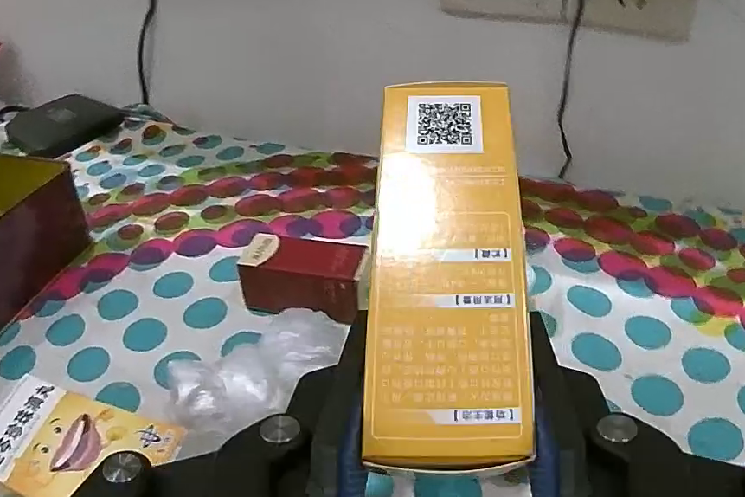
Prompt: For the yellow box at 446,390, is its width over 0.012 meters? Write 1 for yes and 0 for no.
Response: 1

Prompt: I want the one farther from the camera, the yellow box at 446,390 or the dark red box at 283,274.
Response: The dark red box.

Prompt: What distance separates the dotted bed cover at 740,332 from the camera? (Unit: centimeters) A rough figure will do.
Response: Roughly 24 centimeters.

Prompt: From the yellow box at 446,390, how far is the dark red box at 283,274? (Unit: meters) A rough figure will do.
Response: Roughly 0.17 meters.

